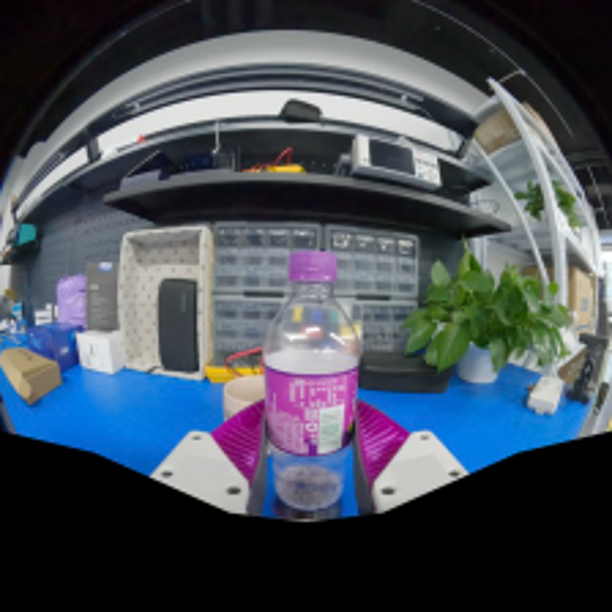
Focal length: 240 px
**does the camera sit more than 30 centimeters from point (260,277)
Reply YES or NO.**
YES

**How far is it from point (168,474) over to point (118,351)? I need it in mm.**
about 580 millimeters

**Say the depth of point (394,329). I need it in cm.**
about 63.1 centimeters

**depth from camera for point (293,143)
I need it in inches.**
about 23.4 inches

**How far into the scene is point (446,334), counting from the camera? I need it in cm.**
about 41.1 centimeters

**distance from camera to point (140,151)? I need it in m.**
about 0.486 meters

